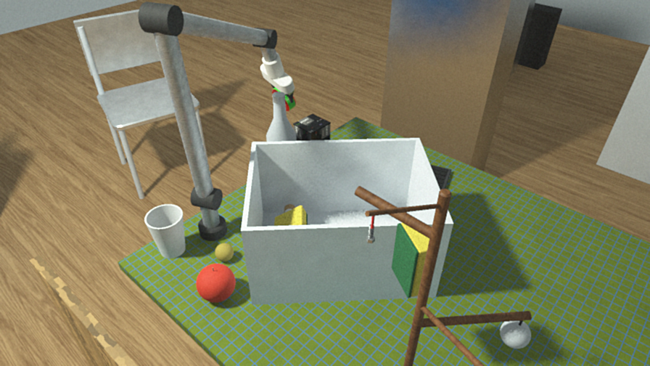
sensor-to-cup at (170, 235) distance:
1.04 metres.
estimated depth of the sponge at (409, 258):
0.72 metres.
the surface at (274, 34) to the surface at (349, 320) dist:
0.78 metres.
larger camera distance the ball at (224, 252) or the surface at (274, 34):
The surface at (274, 34).
sensor-to-surface at (431, 155) distance:
1.44 metres.
